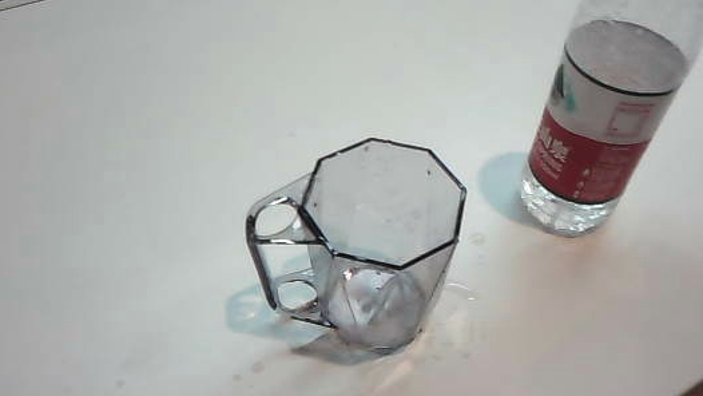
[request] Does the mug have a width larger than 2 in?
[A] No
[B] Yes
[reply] B
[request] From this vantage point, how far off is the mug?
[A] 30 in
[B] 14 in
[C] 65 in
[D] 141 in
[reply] B
